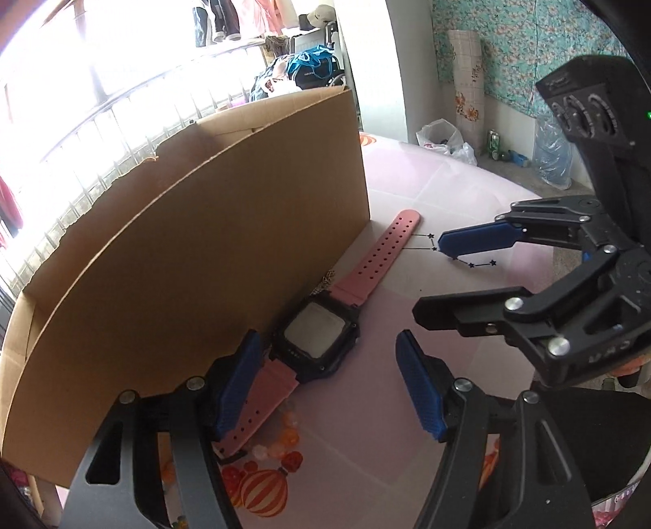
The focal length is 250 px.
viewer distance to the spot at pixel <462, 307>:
98 mm.
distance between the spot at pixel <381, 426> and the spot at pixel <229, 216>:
127 mm.
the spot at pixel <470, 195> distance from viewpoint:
215 mm.
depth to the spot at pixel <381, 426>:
111 mm.
